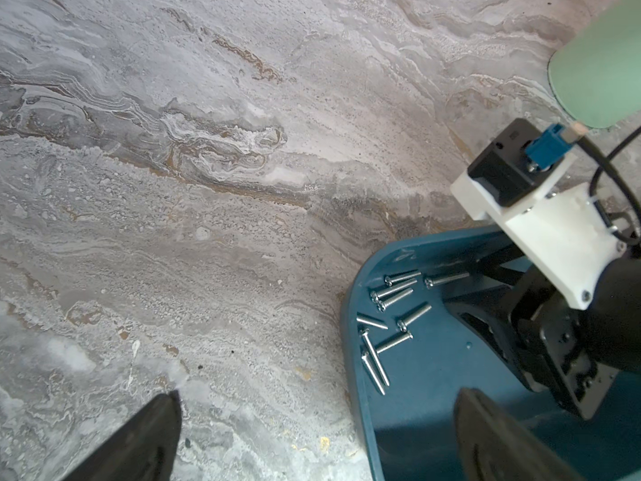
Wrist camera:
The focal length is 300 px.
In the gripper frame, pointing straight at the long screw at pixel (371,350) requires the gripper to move down.
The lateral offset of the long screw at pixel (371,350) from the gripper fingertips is 4.2 centimeters right.
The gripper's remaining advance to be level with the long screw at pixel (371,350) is 10.8 centimeters.
